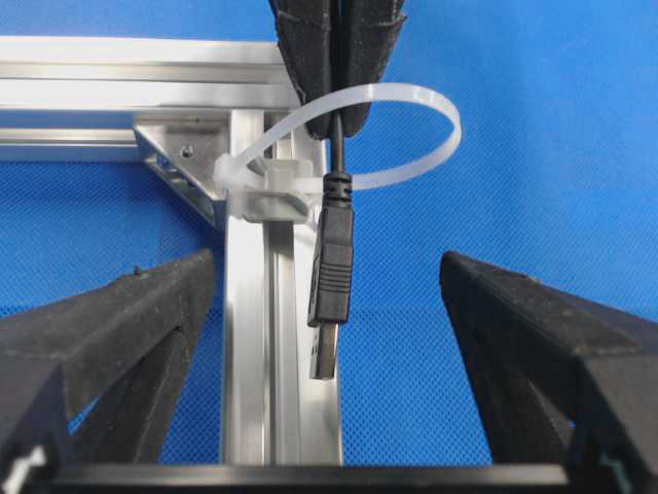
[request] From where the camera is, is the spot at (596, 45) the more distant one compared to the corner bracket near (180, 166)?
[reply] yes
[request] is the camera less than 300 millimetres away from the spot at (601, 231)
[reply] yes
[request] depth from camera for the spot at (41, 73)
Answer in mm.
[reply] 211
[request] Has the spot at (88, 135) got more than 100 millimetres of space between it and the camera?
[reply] yes
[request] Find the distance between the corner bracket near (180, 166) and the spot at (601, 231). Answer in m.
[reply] 0.147
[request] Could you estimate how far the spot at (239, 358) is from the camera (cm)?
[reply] 16.5
